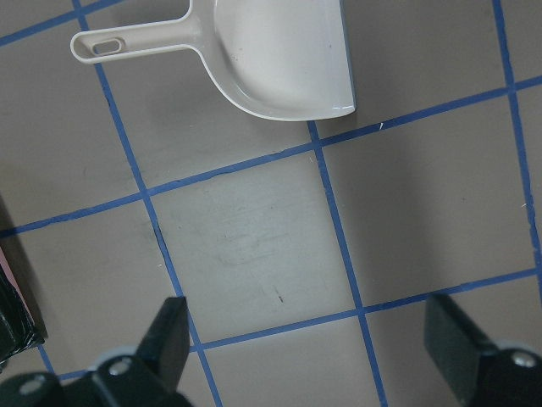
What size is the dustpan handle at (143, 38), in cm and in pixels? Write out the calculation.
True span: about 13.3 cm
Opposite edges: (71, 50), (200, 29)
Apparent span = sqrt((200 - 71)^2 + (50 - 29)^2) = 131 px
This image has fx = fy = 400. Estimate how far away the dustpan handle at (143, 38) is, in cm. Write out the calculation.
Depth = focal length * true span / apparent span = 400 * 13.3 / 131 = 40.6 cm
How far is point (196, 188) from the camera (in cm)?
52.5
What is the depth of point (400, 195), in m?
0.507
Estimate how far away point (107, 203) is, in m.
0.539
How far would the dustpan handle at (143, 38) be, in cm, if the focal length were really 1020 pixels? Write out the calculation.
Depth = focal length * true span / apparent span = 1020 * 13.3 / 131 = 103.6 cm
